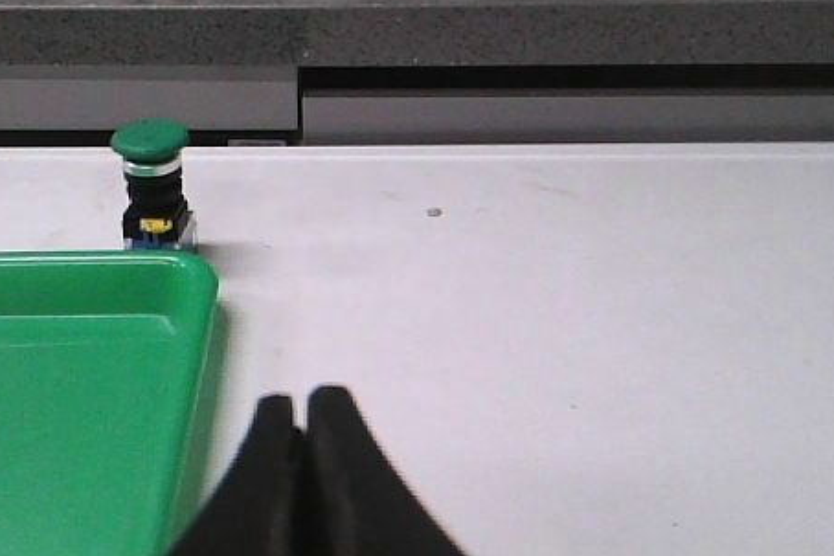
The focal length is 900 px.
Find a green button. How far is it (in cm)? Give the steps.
Location: (149, 142)
Opposite edges: (113, 146), (187, 136)
Span in the image = √((187 - 113)² + (146 - 136)²) = 75 px
Actual span ≈ 3.6 cm
Depth = focal length · actual span / span in the image = 900 · 3.6 / 75 = 43.2 cm
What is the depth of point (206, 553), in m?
0.077
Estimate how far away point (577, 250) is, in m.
0.484
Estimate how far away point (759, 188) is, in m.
0.541
